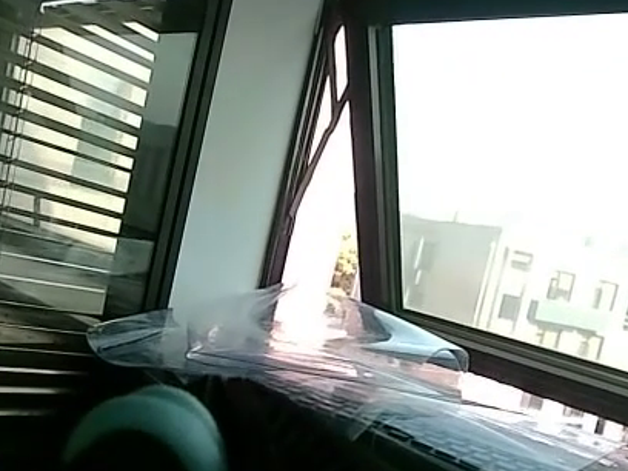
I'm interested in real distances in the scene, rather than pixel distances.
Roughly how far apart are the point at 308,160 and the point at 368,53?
0.421 feet

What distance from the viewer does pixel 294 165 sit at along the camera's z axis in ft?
2.268

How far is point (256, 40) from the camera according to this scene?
24.49 inches

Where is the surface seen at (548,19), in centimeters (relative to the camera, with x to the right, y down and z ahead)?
(21.4, -19.7, 67.5)

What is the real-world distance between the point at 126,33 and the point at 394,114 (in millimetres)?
320

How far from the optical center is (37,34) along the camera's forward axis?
509mm

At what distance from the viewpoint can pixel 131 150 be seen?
0.579 m

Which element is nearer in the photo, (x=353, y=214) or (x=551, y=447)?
(x=551, y=447)

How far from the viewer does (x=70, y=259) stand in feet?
1.841

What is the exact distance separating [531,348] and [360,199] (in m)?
0.231

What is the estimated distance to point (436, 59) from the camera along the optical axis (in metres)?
0.734

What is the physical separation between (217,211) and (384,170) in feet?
0.710

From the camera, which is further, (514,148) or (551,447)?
(514,148)

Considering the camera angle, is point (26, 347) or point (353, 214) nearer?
point (26, 347)

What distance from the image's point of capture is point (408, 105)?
2.484ft

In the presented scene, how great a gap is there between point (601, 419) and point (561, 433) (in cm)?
8.2

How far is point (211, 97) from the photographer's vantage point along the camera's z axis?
1.963ft

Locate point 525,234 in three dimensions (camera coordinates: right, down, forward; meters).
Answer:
(0.207, 0.000, 0.708)

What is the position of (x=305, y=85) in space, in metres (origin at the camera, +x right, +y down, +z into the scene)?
(-0.009, -0.144, 0.682)

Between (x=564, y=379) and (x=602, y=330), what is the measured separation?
0.068 meters

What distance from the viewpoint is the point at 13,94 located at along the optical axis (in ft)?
1.655
